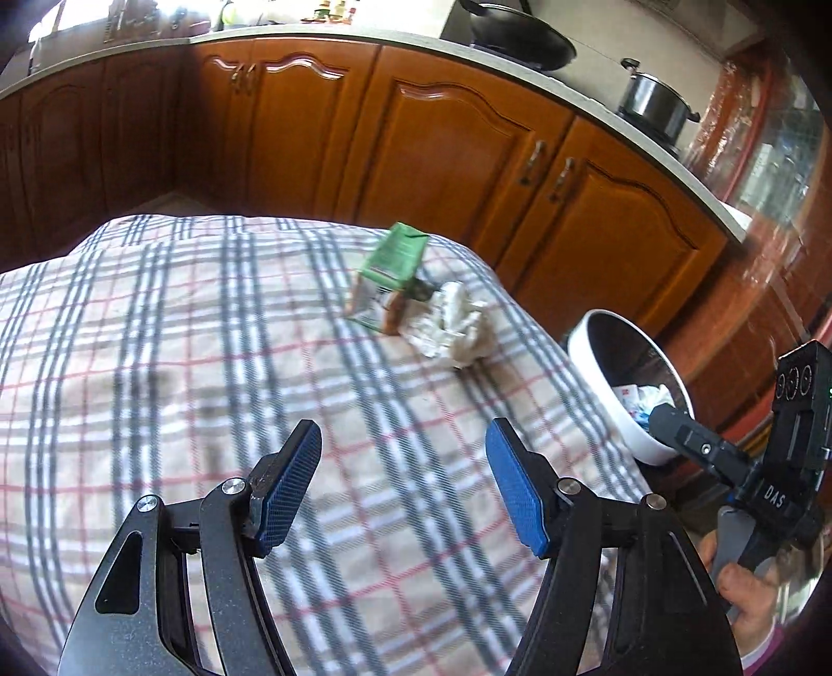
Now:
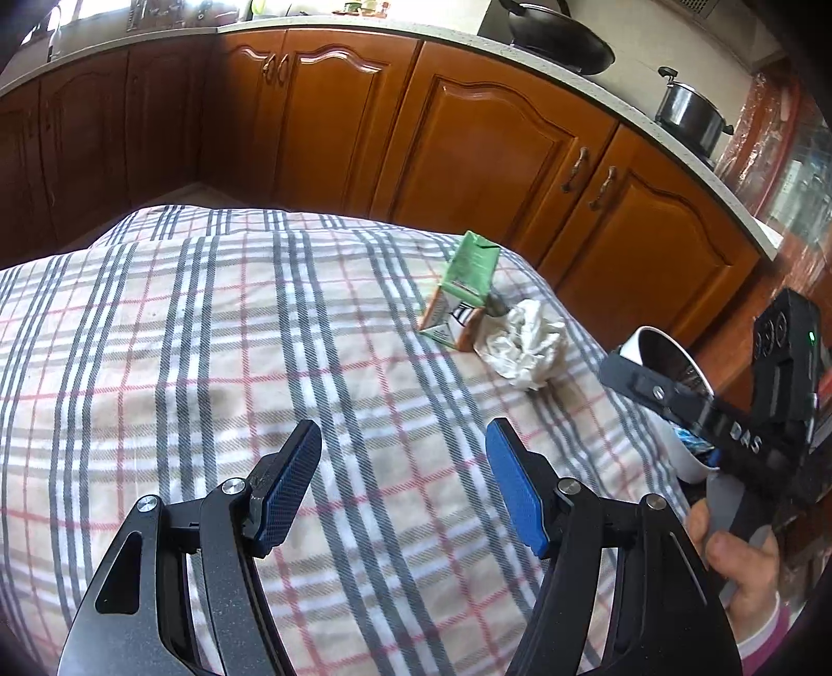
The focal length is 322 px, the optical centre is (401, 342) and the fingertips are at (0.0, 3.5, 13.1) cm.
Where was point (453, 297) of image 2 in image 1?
[372, 283]
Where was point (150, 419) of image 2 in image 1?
[108, 397]
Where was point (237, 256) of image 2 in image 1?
[190, 257]
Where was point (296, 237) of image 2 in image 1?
[243, 238]
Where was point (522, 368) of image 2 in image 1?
[440, 346]
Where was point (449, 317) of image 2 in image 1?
[373, 303]
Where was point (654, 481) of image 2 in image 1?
[604, 461]
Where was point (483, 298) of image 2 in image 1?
[403, 282]
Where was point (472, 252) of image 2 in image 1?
[399, 241]
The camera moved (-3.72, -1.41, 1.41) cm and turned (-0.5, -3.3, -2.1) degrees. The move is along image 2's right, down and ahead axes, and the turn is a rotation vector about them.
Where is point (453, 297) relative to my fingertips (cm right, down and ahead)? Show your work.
Match in image 1: (372, 283)
Lens distortion: small
Without the rotation = (372, 283) rotated by (0.5, 3.3, 2.1) degrees = (393, 280)
Shift in x = 393 - 453 = -60 px
Pixels from centre = 393 - 401 = -8 px
Depth = (focal length * move right - pixels from centre * move ahead) / shift = (322 * (-3.72) - (-8) * 1.41) / (-60) = (-1197.84 - (-11.28)) / (-60) = -1186.56 / (-60) = 19.8 cm
Right of the camera = (x - centre x) * depth / focal length = (453 - 401) * 19.8 / 322 = 3.2 cm
Down from the camera = (y - centre y) * depth / focal length = (297 - 342) * 19.8 / 322 = -2.8 cm
From the fingertips = (right, down, depth) - fingertips = (3.2, -2.8, 19.8) - (0.0, 3.5, 13.1) = (3.2, -6.3, 6.7) cm
Is that point where the fingertips would close? no
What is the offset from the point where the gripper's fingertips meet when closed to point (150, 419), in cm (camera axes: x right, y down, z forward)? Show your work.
Match in image 1: (108, 397)
Lens distortion: too large to triangulate
Estimated depth ~ 12.5 cm
Right of the camera ~ -12.9 cm
Down from the camera ~ 4.0 cm
From the fingertips = (right, down, depth) - fingertips = (-12.9, 4.0, 12.5) - (0.0, 3.5, 13.1) = (-12.9, 0.5, -0.6) cm
Is that point where the fingertips would close? no
